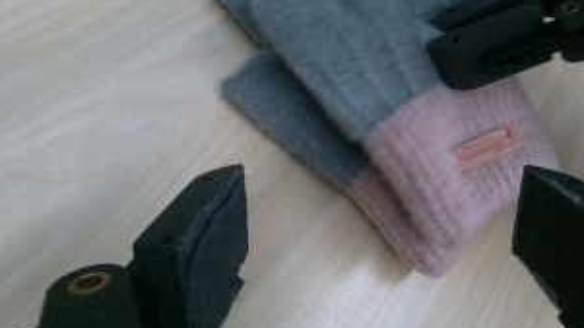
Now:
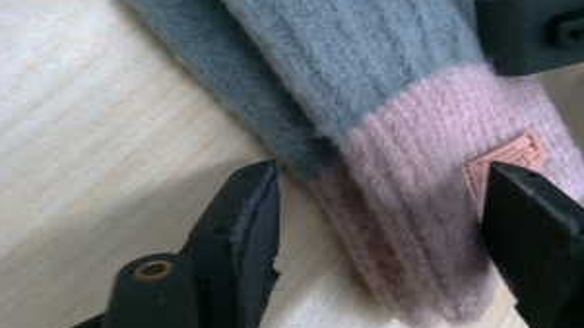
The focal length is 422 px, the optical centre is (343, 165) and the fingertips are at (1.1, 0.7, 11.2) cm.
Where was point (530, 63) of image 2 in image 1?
[474, 83]
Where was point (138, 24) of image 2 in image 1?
[236, 110]
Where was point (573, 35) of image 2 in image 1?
[499, 65]
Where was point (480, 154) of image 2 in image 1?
[464, 141]
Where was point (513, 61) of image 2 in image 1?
[461, 83]
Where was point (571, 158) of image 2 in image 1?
[544, 147]
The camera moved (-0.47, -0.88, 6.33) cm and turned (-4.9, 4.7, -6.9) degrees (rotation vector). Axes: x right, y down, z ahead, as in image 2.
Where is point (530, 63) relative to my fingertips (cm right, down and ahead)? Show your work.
Match in image 1: (474, 83)
Lens distortion: small
Corrected for the turn = (474, 83) rotated by (4.9, -4.7, 6.9) degrees = (450, 62)
Shift in x = 450 - 530 = -80 px
Pixels from centre = 450 - 343 = 107 px
Depth = (focal length · move right - pixels from centre · move ahead) / shift = (422 · (-0.47) - 107 · 6.33) / (-80) = (-198.34 - 677.31) / (-80) = -875.65 / (-80) = 10.9 cm
Right of the camera = (x - centre x) · depth / focal length = (530 - 343) · 10.9 / 422 = 4.8 cm
Down from the camera = (y - centre y) · depth / focal length = (63 - 165) · 10.9 / 422 = -2.6 cm
Offset = (right, down, depth) - fingertips = (4.8, -2.6, 10.9) - (1.1, 0.7, 11.2) = (3.7, -3.3, -0.3) cm
Between the fingers? no
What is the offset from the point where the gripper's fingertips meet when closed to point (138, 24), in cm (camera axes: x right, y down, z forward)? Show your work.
Match in image 1: (236, 110)
Lens distortion: small
Corrected for the turn = (236, 110) rotated by (4.9, -4.7, 6.9) degrees = (206, 56)
Shift in x = 206 - 138 = 68 px
Pixels from centre = 206 - 343 = -137 px
Depth = (focal length · move right - pixels from centre · move ahead) / shift = (422 · (-0.47) - (-137) · 6.33) / 68 = (-198.34 - (-867.21)) / 68 = 668.87 / 68 = 9.8 cm
Right of the camera = (x - centre x) · depth / focal length = (138 - 343) · 9.8 / 422 = -4.8 cm
Down from the camera = (y - centre y) · depth / focal length = (24 - 165) · 9.8 / 422 = -3.3 cm
Offset = (right, down, depth) - fingertips = (-4.8, -3.3, 9.8) - (1.1, 0.7, 11.2) = (-5.9, -4.0, -1.4) cm
Between the fingers? no
